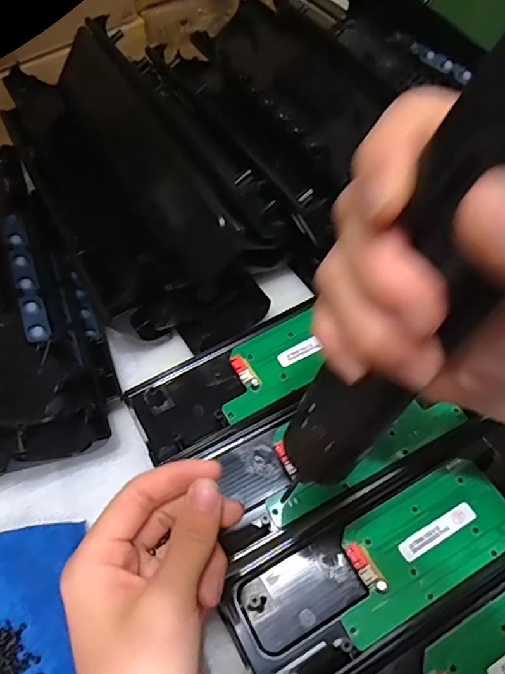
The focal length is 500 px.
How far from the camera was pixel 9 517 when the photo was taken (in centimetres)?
30.9

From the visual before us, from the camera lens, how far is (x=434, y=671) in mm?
245

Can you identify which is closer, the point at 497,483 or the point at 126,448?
the point at 497,483

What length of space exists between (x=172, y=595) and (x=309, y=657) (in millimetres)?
109

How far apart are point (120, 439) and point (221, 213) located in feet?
0.54

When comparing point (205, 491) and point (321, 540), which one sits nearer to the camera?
point (205, 491)

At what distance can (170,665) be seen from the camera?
0.19 metres

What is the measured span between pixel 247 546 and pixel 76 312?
211 millimetres

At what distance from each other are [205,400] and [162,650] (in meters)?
0.17

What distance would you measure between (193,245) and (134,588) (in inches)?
8.45

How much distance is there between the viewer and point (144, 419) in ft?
1.11

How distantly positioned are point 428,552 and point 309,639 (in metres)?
0.08

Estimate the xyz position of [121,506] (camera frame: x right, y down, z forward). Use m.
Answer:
(-0.062, 0.080, 0.233)

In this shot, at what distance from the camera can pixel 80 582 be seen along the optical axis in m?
0.21

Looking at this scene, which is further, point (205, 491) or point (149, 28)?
point (149, 28)

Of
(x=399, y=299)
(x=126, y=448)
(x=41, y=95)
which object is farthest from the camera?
(x=41, y=95)

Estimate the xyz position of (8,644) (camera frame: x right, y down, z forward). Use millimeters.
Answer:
(-132, 166, 267)

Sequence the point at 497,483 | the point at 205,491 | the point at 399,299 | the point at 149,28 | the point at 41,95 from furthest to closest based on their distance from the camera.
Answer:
the point at 149,28
the point at 41,95
the point at 497,483
the point at 205,491
the point at 399,299

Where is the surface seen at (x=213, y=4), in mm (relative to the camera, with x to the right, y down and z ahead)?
(-74, -635, 953)

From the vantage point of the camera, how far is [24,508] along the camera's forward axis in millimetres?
312

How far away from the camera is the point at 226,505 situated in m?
0.24

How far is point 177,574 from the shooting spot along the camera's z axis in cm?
20.5

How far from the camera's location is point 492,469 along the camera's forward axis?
29.7 cm
